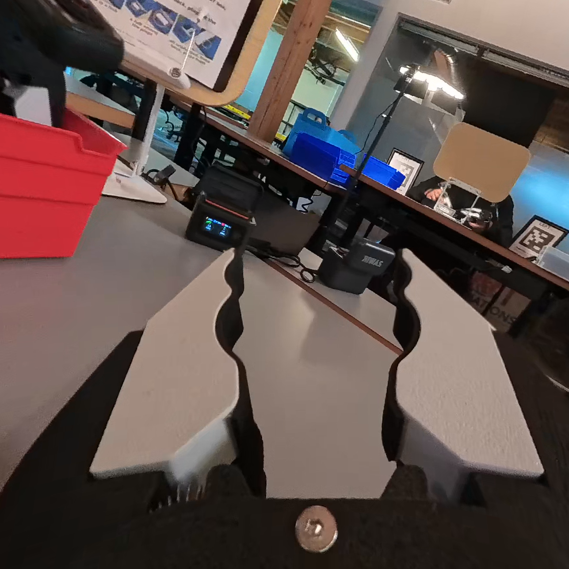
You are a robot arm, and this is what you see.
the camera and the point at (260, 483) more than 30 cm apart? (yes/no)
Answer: No.
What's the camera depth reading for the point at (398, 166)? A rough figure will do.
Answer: The camera is 249 cm from the point at (398, 166).
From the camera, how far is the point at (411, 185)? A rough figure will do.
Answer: 249 cm, roughly.
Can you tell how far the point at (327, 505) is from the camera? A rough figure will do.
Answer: Looks like 5 cm.
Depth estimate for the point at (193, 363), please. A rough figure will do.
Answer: The depth is 9 cm.
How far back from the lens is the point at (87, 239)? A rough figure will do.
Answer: Depth: 35 cm.
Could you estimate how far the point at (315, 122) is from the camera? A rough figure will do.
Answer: The point at (315, 122) sits about 215 cm away.
